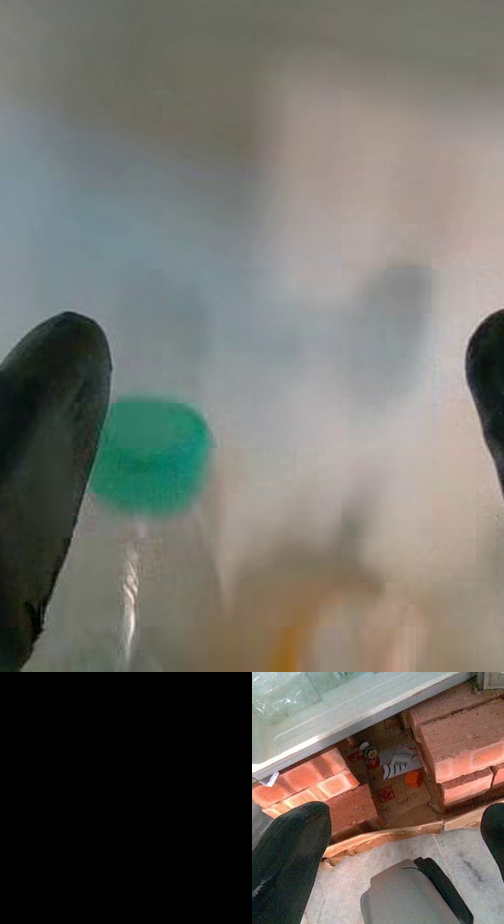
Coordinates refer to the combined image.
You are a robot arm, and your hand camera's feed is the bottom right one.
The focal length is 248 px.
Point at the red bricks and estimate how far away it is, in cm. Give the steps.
Location: (482, 733)
Opposite edges: (482, 704), (501, 762)
Apparent size = sqrt((501 - 482)^2 + (762 - 704)^2) = 61 px
Physical size: about 9.9 cm
Distance from the camera = focal length * physical size / apparent size = 248 * 9.9 / 61 = 40.2 cm
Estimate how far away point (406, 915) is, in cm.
17.2
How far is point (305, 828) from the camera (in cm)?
7.6
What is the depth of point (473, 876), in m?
0.463
